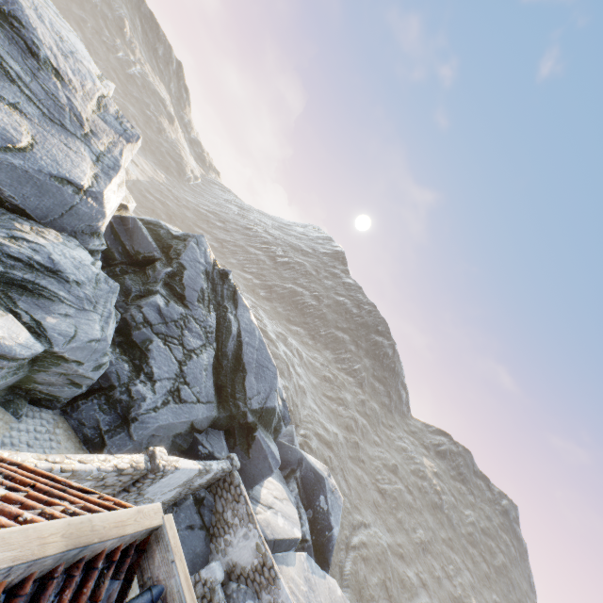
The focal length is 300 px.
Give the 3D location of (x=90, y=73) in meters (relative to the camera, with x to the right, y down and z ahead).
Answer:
(-9.93, -10.77, 14.21)

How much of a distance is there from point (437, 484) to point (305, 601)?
75.6m

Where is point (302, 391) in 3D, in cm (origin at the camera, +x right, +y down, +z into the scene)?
(24, 1528, 5119)

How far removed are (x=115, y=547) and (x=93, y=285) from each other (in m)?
10.9

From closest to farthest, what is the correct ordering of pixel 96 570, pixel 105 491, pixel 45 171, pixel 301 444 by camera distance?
pixel 96 570 < pixel 105 491 < pixel 45 171 < pixel 301 444

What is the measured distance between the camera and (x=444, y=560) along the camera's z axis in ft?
181

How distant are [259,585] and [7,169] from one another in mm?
16932

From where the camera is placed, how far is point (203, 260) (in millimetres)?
18031

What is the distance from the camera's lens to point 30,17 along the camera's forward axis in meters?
11.3

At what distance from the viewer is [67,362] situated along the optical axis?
30.0 ft

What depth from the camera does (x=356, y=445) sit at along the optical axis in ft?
185

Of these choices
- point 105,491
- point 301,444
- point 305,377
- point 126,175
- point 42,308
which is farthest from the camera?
point 126,175

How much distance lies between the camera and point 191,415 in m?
13.0

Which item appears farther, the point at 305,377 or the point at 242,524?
the point at 305,377

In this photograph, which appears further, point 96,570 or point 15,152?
point 15,152

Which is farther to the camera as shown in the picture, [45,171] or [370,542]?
[370,542]

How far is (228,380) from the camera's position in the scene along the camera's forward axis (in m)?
16.7

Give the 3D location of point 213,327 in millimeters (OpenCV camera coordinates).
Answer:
(-4839, 1423, 16562)

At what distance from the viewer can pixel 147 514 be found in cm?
270

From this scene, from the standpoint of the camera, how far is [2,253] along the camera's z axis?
335 inches

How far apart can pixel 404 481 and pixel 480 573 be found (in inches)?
1027

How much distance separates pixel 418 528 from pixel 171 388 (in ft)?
202

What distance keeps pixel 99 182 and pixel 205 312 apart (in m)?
7.53
